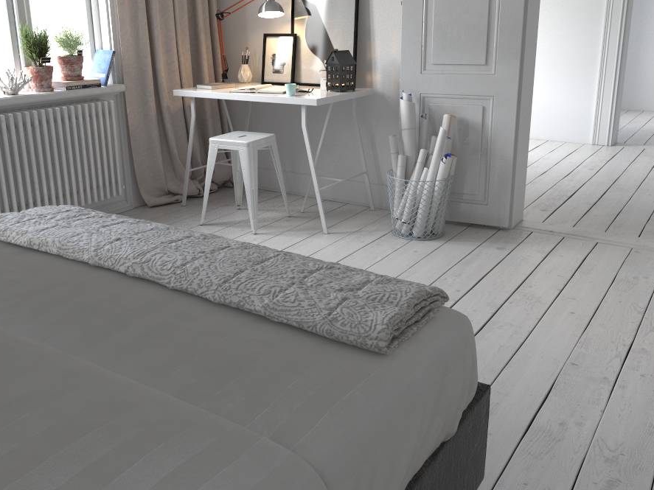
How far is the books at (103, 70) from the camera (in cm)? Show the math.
Opposite edges: (110, 50), (101, 86)
Physical size ≈ 22.9 cm
Size in pixels = √((110 − 101)² + (86 − 50)²) = 37 px
Focal length ≈ 650 px
Depth = focal length × physical size ÷ size in pixels = 650 × 22.9 ÷ 37 = 402.3 cm
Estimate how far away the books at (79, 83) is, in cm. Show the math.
Opposite edges: (51, 85), (100, 82)
Physical size ≈ 29.1 cm
Size in pixels = √((100 − 51)² + (85 − 82)²) = 49 px
Depth = focal length × physical size ÷ size in pixels = 650 × 29.1 ÷ 49 = 386.0 cm
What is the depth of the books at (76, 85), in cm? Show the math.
Opposite edges: (52, 86), (100, 84)
Physical size ≈ 28.8 cm
Size in pixels = √((100 − 52)² + (86 − 84)²) = 48 px
Depth = focal length × physical size ÷ size in pixels = 650 × 28.8 ÷ 48 = 390.0 cm
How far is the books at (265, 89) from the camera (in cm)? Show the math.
Opposite edges: (231, 89), (299, 91)
Physical size ≈ 41.5 cm
Size in pixels = √((299 − 231)² + (91 − 89)²) = 68 px
Depth = focal length × physical size ÷ size in pixels = 650 × 41.5 ÷ 68 = 396.7 cm
